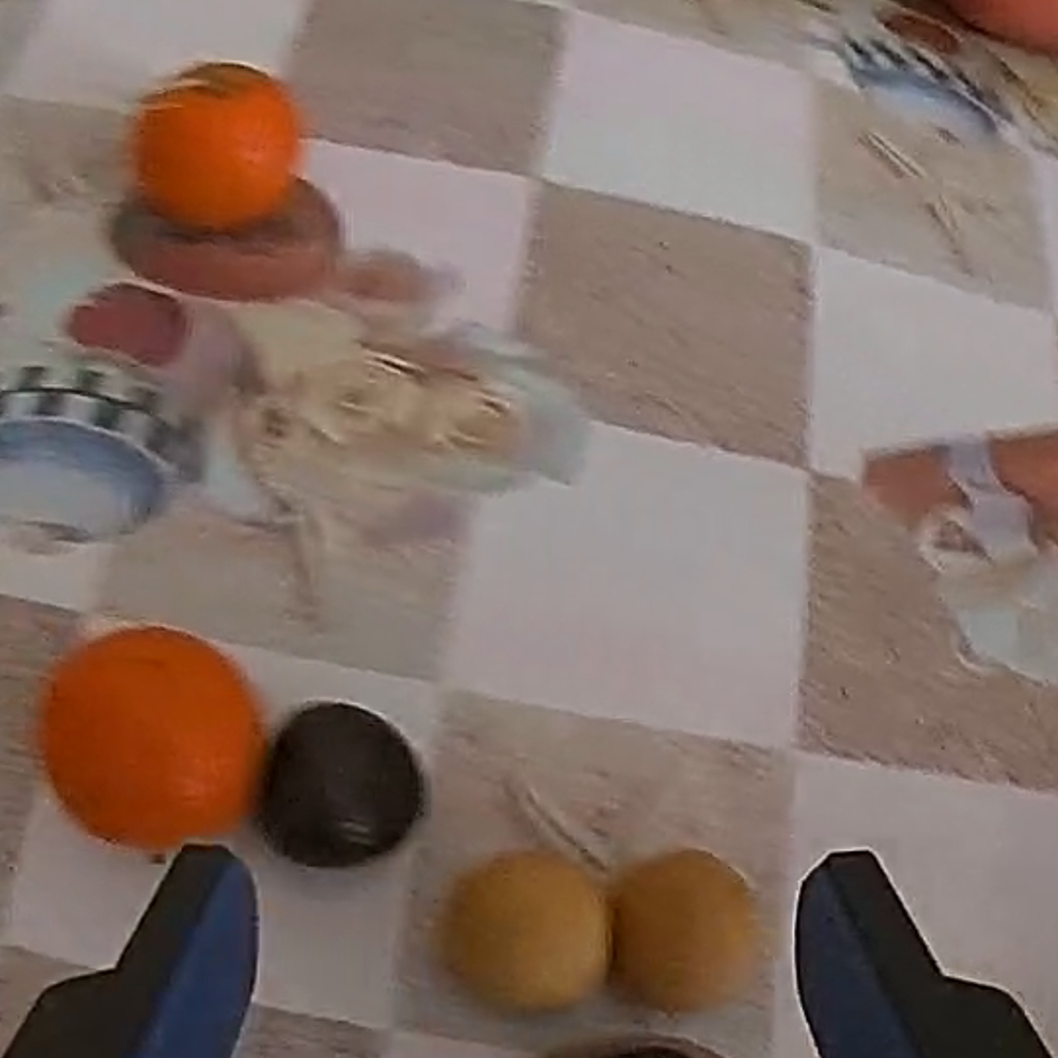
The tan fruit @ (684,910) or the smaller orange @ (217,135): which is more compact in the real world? the tan fruit
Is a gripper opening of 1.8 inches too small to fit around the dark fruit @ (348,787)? no
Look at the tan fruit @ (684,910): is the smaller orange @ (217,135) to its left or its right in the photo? left
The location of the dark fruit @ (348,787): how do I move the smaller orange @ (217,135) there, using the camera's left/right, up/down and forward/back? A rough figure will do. 1 inch to the right, then 5 inches down, then 2 inches back
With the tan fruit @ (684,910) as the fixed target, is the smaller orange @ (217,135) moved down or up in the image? down
